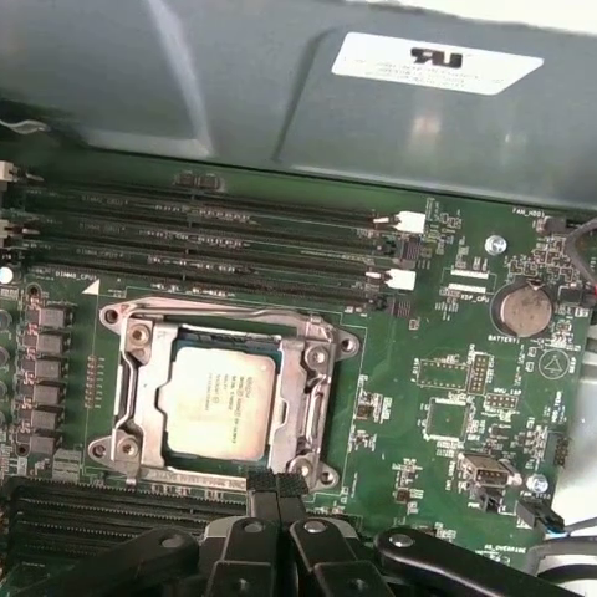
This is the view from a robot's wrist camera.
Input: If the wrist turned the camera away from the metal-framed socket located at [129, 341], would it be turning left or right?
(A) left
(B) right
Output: B
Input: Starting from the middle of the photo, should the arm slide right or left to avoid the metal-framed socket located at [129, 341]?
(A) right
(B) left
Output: A
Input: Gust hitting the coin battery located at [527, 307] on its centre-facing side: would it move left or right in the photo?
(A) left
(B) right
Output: B
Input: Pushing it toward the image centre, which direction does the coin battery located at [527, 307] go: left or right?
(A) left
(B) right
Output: A
